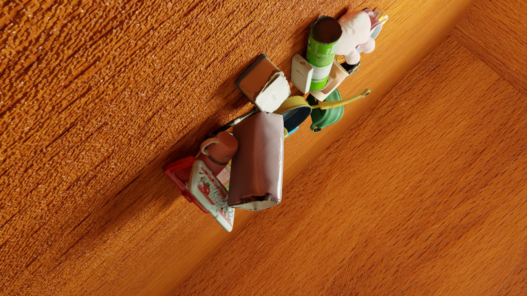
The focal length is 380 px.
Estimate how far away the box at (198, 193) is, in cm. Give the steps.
Opposite edges: (171, 162), (231, 231)
Actual span across the view ≈ 20.1 cm
Span in the image = √((231 - 171)² + (231 - 162)²) = 91 px
Depth = focal length · actual span / span in the image = 380 · 20.1 / 91 = 83.9 cm
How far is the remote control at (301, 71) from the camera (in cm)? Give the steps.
Opposite edges: (303, 58), (300, 91)
Actual span across the view ≈ 8.3 cm
Span in the image = √((303 - 300)² + (91 - 58)²) = 33 px
Depth = focal length · actual span / span in the image = 380 · 8.3 / 33 = 95.6 cm
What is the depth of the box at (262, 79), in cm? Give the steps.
Opposite edges: (247, 67), (282, 102)
Actual span across the view ≈ 10.5 cm
Span in the image = √((282 - 247)² + (102 - 67)²) = 49 px
Depth = focal length · actual span / span in the image = 380 · 10.5 / 49 = 81.4 cm
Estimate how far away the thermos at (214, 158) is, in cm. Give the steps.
Opposite edges: (200, 146), (229, 176)
Actual span across the view ≈ 9.7 cm
Span in the image = √((229 - 200)² + (176 - 146)²) = 42 px
Depth = focal length · actual span / span in the image = 380 · 9.7 / 42 = 87.8 cm
